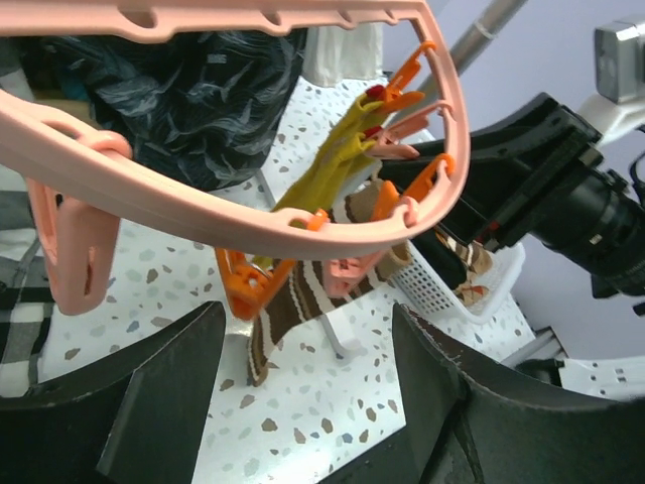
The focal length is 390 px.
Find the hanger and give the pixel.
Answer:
(152, 193)

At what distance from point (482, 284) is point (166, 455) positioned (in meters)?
0.669

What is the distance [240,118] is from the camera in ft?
1.479

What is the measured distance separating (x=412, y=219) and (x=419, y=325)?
7.2 cm

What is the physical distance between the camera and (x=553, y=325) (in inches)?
32.22

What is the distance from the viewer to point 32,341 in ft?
1.243

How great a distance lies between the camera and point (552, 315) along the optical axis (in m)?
0.816

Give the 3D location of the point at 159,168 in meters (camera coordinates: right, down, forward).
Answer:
(-0.224, -0.102, 0.519)

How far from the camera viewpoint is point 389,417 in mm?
544

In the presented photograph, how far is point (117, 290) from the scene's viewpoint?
1.451 feet

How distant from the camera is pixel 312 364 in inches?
20.58

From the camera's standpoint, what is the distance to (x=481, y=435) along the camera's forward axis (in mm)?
69

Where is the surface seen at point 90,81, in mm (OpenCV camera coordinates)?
(-264, -182, 429)

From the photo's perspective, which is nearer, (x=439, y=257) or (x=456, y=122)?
(x=456, y=122)

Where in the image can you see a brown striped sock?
[293,304]

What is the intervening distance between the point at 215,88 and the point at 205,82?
0.012 meters

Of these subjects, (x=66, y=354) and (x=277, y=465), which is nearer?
(x=66, y=354)

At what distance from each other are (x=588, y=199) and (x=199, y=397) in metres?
0.258
